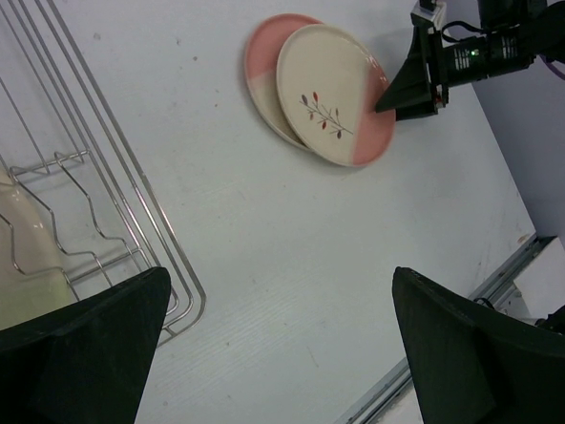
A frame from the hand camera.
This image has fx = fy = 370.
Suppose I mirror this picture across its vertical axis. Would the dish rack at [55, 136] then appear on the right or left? right
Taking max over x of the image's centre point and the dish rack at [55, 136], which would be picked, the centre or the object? the centre
